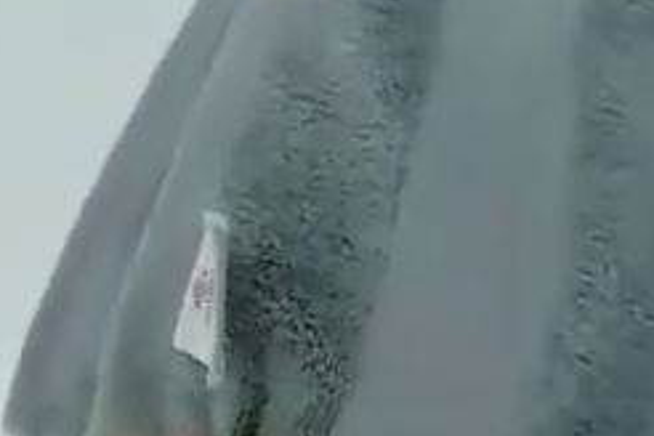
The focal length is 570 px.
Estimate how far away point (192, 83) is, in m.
0.160
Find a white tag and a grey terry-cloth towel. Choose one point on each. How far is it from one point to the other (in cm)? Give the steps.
White tag: at (198, 336), depth: about 12.4 cm
Grey terry-cloth towel: at (591, 158), depth: about 12.0 cm
Difference in the image plane: about 10.3 cm
Depth difference = 12.4 - 12.0 = 0.4 cm
Total distance = sqrt(difference in the image plane^2 + depth difference^2) = sqrt(10.3^2 + 0.4^2) = 10.3 cm
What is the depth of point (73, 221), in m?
0.156
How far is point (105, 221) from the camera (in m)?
0.152
